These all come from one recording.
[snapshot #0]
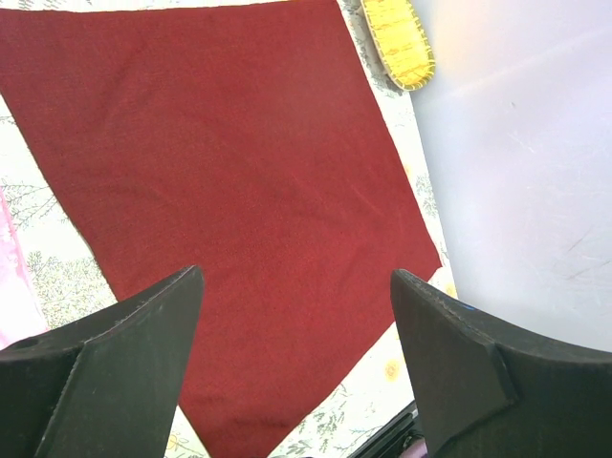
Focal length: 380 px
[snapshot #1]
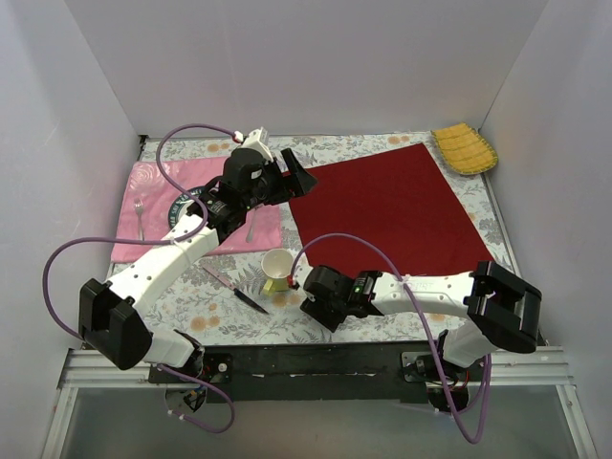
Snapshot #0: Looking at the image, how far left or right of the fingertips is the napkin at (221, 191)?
0.087 m left

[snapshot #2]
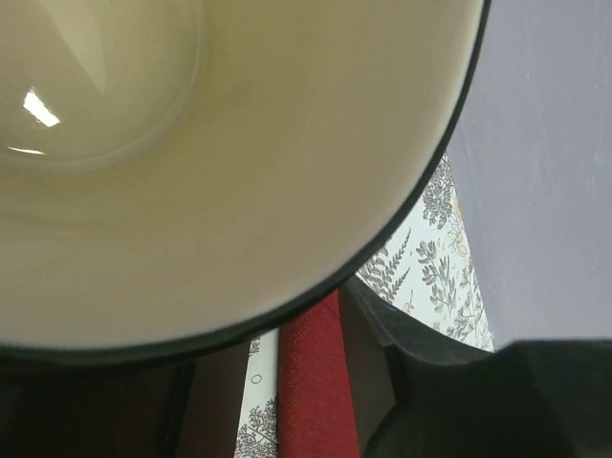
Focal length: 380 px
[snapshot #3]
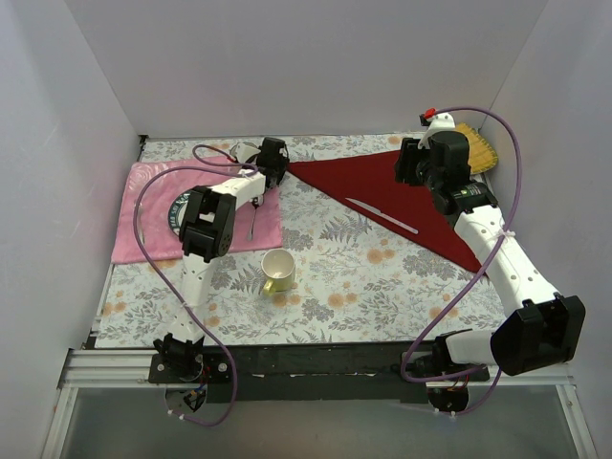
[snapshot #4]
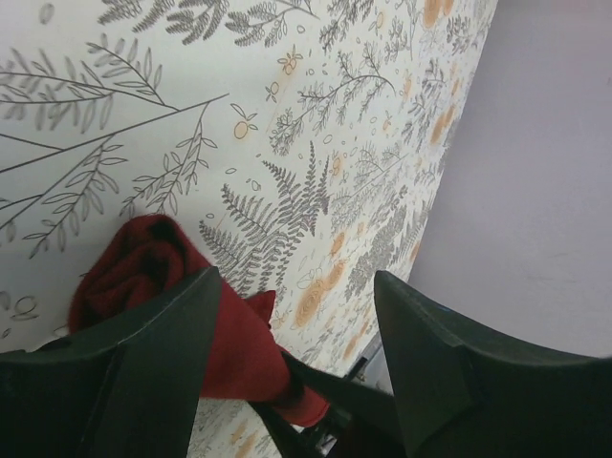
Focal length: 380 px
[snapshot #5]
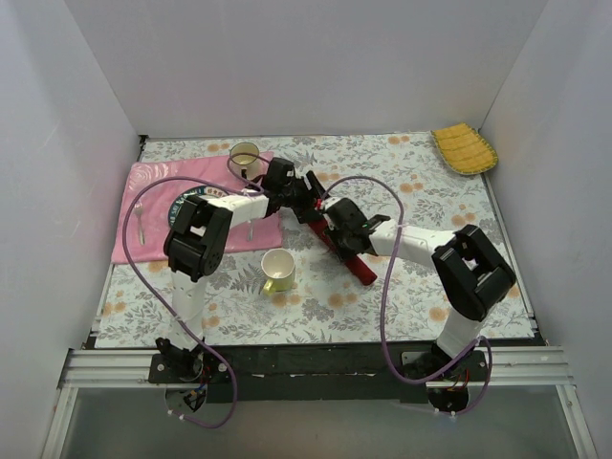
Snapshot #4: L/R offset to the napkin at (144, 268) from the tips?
0.057 m left

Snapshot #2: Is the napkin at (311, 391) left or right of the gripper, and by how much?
0.008 m right

